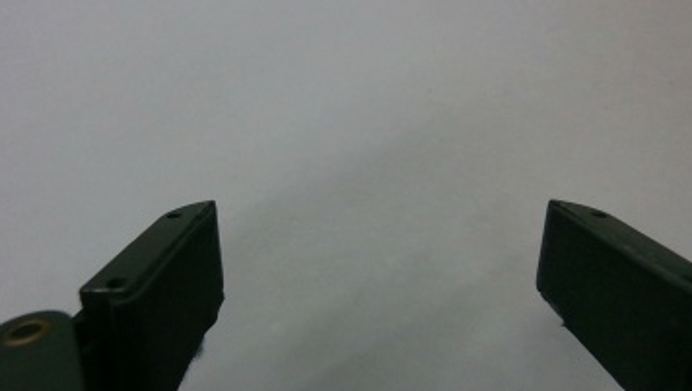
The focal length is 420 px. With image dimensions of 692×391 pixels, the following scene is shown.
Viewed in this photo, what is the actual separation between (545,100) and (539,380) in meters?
0.103

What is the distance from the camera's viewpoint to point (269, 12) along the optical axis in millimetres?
211

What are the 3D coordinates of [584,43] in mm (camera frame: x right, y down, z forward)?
(100, -64, 175)

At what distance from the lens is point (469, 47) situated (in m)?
0.182

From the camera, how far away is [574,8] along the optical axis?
186 mm

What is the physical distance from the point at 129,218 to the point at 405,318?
0.355 feet

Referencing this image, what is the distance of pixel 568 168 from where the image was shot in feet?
0.485

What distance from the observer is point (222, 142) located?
172 mm

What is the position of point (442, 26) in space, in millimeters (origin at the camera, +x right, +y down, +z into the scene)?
(44, -77, 191)

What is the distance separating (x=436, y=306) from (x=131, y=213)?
0.383 feet

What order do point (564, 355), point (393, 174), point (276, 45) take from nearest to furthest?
point (564, 355) → point (393, 174) → point (276, 45)

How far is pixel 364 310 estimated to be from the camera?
131 mm

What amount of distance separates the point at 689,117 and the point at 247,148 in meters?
0.165

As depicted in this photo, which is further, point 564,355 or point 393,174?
point 393,174

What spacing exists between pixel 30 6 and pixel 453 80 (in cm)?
24.4

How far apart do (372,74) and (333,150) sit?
42 millimetres

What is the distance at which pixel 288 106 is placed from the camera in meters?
0.177

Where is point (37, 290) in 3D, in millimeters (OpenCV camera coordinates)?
(-109, 34, 147)

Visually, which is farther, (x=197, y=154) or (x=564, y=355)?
(x=197, y=154)

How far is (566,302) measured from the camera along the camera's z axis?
89 mm

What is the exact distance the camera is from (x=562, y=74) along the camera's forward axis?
0.168 meters

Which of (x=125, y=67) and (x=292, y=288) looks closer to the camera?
(x=292, y=288)

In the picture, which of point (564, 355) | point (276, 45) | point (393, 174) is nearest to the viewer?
point (564, 355)
